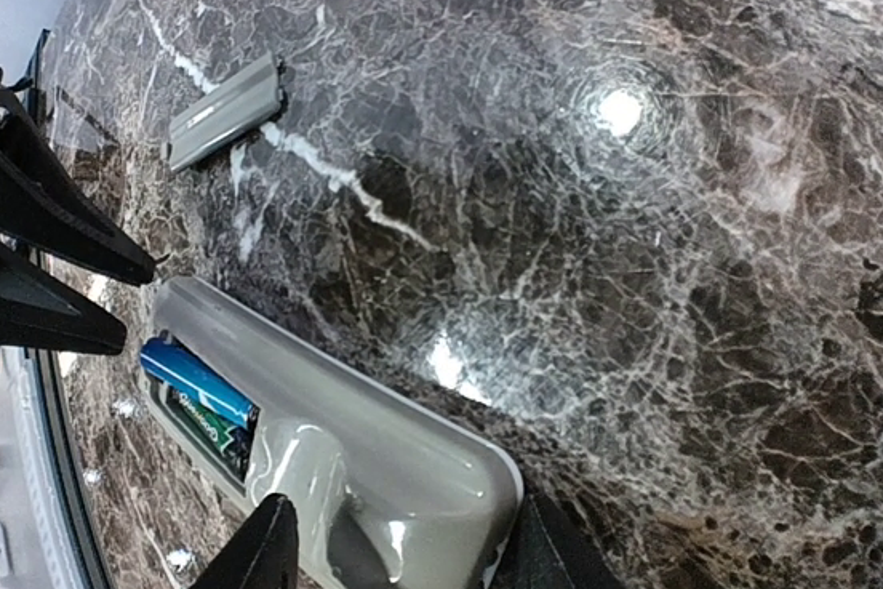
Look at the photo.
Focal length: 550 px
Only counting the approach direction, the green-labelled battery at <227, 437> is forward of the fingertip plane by 30 mm.
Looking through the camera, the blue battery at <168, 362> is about 136 mm away.
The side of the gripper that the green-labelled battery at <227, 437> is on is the left.
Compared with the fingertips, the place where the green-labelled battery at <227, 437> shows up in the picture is higher.
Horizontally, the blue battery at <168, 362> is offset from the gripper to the left.
